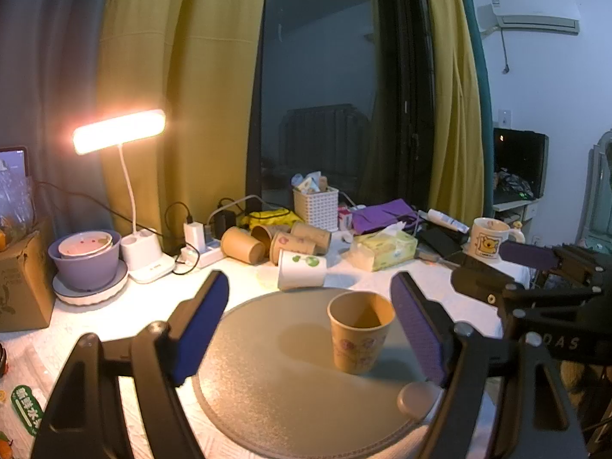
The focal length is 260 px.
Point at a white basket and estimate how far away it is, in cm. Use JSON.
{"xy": [317, 210], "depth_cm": 69.9}
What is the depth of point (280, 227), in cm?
62.0
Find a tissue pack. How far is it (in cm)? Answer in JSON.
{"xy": [377, 250], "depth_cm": 51.1}
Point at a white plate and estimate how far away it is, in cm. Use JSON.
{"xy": [86, 242], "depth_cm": 40.1}
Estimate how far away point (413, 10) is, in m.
1.055
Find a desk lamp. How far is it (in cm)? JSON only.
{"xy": [148, 264], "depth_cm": 48.1}
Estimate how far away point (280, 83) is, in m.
0.771
